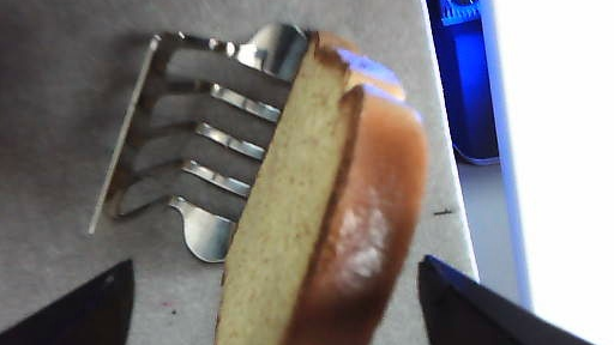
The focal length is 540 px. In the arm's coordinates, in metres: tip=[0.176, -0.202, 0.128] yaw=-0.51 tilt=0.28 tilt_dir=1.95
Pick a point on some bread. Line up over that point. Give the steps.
Bread: pixel (304, 250)
Spot straight below the gripper: (276, 276)
Offset right in the image ≈ 0.011 m
Offset up in the image ≈ 0.014 m
Image right, in the arm's axes = (cos(yaw), sin(yaw)) = (cos(-0.51), sin(-0.51)) = (0.873, -0.488)
Image up, in the arm's axes = (-sin(yaw), cos(yaw)) = (0.488, 0.873)
Move = offset right * image right + offset up * image up = 0.011 * (0.873, -0.488) + 0.014 * (0.488, 0.873) = (0.016, 0.007) m
Goal = tip + move = (0.176, -0.202) + (0.016, 0.007) = (0.192, -0.195) m
Length of the move = sqrt(0.016^2 + 0.007^2) = 0.017 m
Lined up before the move (within 0.02 m)? 0.017 < 0.02, so yes
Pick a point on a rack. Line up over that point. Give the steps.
Rack: pixel (217, 177)
Spot straight below the gripper: (276, 276)
Offset right in the image ≈ -0.054 m
Offset up in the image ≈ -0.002 m
Image right, in the arm's axes = (cos(yaw), sin(yaw)) = (cos(-0.51), sin(-0.51)) = (0.873, -0.488)
Image up, in the arm's axes = (-sin(yaw), cos(yaw)) = (0.488, 0.873)
Move = offset right * image right + offset up * image up = -0.054 * (0.873, -0.488) + (-0.002) * (0.488, 0.873) = (-0.048, 0.025) m
Goal = tip + move = (0.176, -0.202) + (-0.048, 0.025) = (0.128, -0.177) m
Length of the move = sqrt((-0.048)^2 + 0.025^2) = 0.054 m
Lined up before the move (within 0.02 m)? 0.054 >= 0.02, so no
